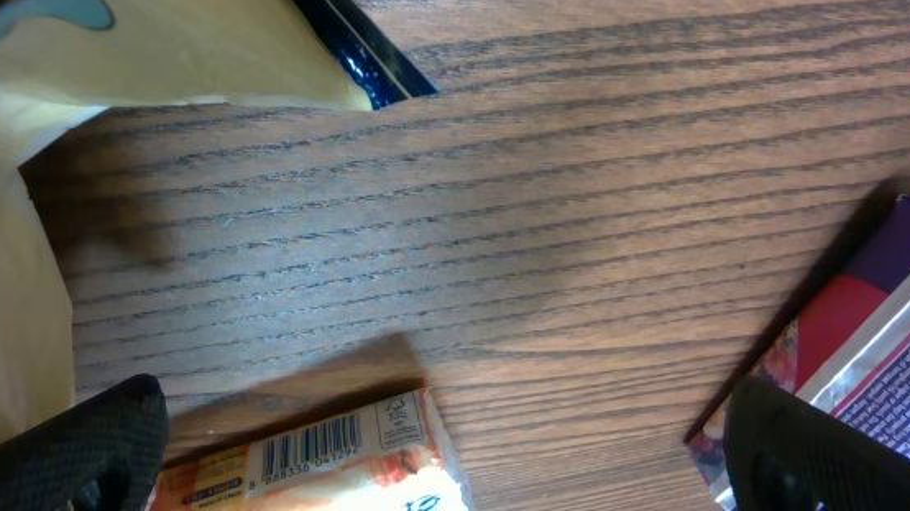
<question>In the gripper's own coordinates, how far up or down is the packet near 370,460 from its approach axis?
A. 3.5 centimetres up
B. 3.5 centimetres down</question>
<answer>B</answer>
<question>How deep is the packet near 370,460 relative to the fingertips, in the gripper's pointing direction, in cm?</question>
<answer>1.7 centimetres.</answer>
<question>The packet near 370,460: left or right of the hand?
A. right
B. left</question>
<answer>B</answer>
